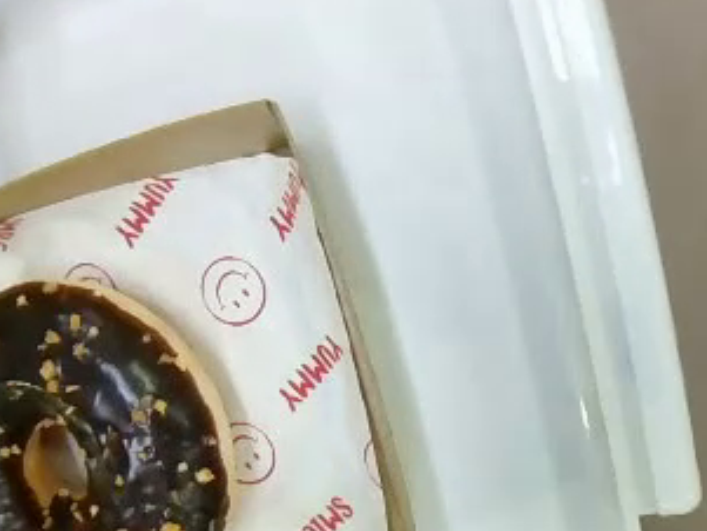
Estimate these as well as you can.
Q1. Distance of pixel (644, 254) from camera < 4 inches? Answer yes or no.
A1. no

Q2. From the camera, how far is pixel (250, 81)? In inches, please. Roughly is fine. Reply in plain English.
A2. Roughly 8 inches.

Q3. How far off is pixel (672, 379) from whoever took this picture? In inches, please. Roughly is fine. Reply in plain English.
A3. Close to 7 inches.

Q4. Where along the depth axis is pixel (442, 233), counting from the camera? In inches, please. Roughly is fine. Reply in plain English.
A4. I'd say 8 inches.

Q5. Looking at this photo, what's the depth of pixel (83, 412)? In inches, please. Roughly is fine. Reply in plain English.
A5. I'd say 8 inches.

